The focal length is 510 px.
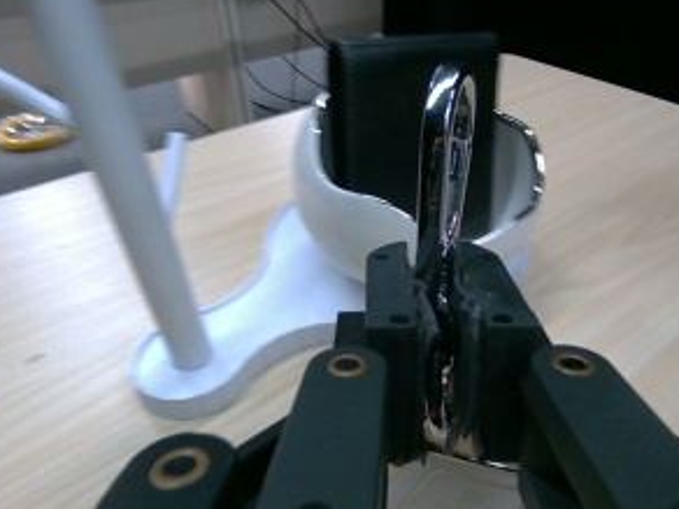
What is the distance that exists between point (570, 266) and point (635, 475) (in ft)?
0.954

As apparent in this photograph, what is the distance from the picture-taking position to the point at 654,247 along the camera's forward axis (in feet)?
1.057

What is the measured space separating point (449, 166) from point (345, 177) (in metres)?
0.152

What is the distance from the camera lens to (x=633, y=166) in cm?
41.0

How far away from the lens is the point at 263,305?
28.3 cm

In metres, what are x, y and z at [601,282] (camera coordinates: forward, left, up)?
(0.300, -0.163, -0.017)

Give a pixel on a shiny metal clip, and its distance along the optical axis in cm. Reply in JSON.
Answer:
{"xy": [447, 133], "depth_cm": 8.9}

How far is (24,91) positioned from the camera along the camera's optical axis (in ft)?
0.587

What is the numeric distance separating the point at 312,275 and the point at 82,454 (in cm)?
14.0

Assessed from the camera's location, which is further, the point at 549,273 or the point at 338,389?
the point at 549,273

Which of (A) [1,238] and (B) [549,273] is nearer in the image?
(B) [549,273]

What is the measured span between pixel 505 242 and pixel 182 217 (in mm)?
245

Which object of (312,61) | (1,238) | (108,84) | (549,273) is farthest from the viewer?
(312,61)

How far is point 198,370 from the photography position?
0.825 feet

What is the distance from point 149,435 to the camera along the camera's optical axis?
24.1 centimetres

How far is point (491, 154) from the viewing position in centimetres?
27.5

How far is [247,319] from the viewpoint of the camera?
0.904ft

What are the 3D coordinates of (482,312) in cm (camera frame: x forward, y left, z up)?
(8.1, -2.3, -0.9)

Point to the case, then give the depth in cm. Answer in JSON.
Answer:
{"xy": [384, 110], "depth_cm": 23.4}

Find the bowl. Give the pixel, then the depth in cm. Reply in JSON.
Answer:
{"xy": [331, 208], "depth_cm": 23.4}
